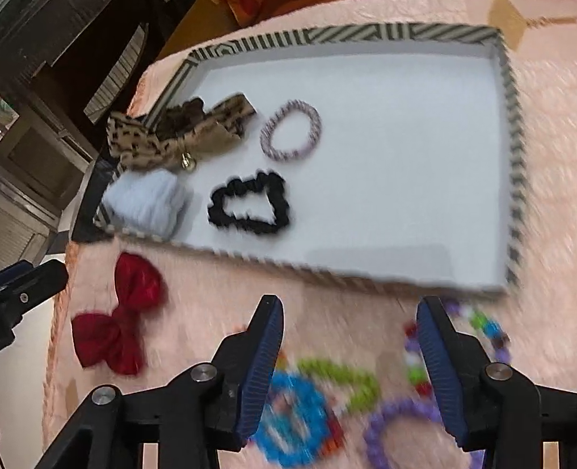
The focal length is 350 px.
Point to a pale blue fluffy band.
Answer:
(148, 200)

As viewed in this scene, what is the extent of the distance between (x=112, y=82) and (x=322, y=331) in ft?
1.718

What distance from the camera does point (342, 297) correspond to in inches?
8.27

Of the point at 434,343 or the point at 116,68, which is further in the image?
the point at 116,68

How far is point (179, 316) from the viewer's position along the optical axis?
25.0 centimetres

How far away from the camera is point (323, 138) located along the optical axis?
0.266 meters

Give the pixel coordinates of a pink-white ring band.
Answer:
(290, 132)

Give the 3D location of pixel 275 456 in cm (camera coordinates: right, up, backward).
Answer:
(-1.3, -13.3, -18.0)

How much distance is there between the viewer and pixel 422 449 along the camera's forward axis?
15.6 centimetres

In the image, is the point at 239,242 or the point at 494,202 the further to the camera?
the point at 239,242

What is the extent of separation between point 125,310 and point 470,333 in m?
0.245

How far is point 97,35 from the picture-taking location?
1.385 ft

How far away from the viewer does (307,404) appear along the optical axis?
0.611 feet

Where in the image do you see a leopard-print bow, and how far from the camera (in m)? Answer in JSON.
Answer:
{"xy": [171, 143], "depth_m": 0.293}

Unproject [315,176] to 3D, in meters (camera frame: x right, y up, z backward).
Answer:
(0.020, 0.042, -0.254)

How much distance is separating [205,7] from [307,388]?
606 mm

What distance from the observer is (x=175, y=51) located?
0.461 metres

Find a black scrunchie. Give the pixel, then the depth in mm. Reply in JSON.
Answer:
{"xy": [251, 205], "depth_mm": 263}

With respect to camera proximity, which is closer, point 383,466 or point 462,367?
point 462,367

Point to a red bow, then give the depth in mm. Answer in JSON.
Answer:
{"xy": [120, 319], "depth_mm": 252}

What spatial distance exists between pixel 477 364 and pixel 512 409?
0.75 inches

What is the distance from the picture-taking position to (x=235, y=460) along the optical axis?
19.0 centimetres
